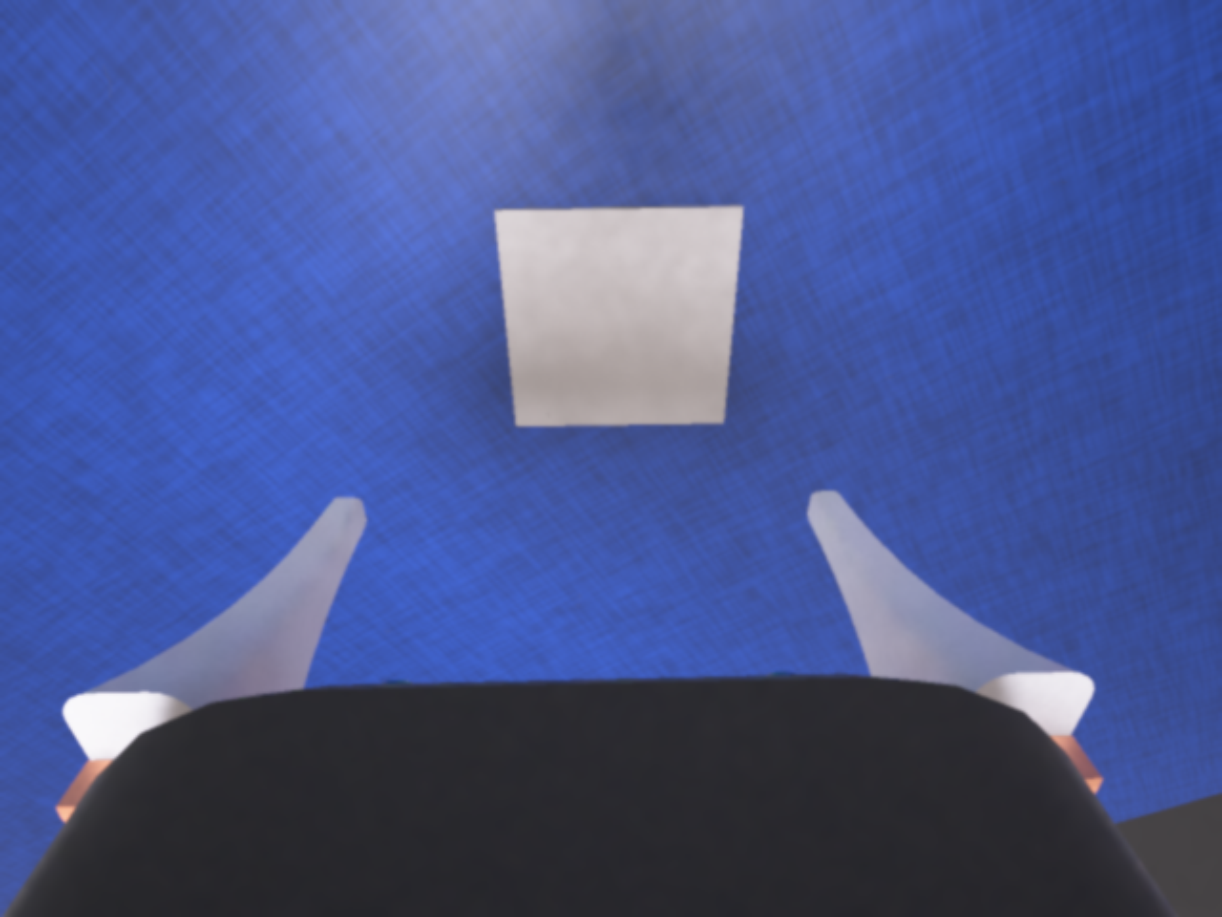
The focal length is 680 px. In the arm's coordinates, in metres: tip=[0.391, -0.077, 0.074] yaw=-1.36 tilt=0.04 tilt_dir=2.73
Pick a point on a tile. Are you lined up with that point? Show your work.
Tile: pixel (619, 312)
Where the gripper would land: (594, 317)
Offset right in the image ~ 0.006 m
Offset up in the image ~ 0.002 m
Image right, in the arm's axes = (cos(yaw), sin(yaw)) = (cos(-1.36), sin(-1.36)) = (0.209, -0.978)
Image up, in the arm's axes = (-sin(yaw), cos(yaw)) = (0.978, 0.209)
Move = offset right * image right + offset up * image up = 0.006 * (0.209, -0.978) + 0.002 * (0.978, 0.209) = (0.003, -0.005) m
Goal = tip + move = (0.391, -0.077) + (0.003, -0.005) = (0.394, -0.082) m
Length of the move = sqrt(0.003**2 + (-0.005)**2) = 0.006 m
Lined up (within 0.02 m)? 0.006 < 0.02, so yes
